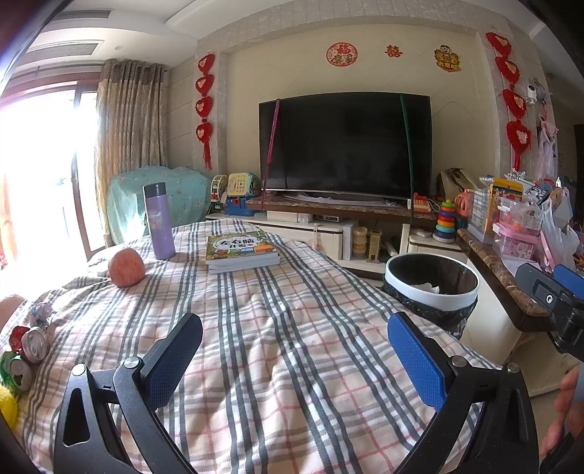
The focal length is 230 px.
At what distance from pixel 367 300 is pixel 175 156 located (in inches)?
107.69

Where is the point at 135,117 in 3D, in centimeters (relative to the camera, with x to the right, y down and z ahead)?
(-178.7, -148.3, 169.4)

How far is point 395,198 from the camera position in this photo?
4.359ft

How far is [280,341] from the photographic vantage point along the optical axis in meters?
0.275

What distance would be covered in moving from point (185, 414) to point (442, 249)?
4.423ft

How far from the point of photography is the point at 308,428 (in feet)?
0.512

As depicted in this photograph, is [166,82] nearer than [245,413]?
No

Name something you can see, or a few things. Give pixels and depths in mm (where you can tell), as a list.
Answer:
- crumpled wrapper (41, 314)
- plaid-covered table (277, 328): 298 mm
- white-rimmed trash bin (431, 288)
- apple (126, 270): 383 mm
- TV (345, 146): 1336 mm
- purple flask (159, 222): 493 mm

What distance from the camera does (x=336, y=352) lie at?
0.840 ft

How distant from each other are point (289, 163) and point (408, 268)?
131.1cm

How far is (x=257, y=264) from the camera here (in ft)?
1.595

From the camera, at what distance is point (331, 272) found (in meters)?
0.446

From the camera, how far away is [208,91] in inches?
65.24

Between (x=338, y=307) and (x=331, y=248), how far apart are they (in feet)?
3.540

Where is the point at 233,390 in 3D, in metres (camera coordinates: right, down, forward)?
(-0.067, 0.149, 0.200)

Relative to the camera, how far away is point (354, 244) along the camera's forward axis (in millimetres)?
1390

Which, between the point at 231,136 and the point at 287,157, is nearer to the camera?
the point at 287,157

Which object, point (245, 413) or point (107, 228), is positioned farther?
point (107, 228)
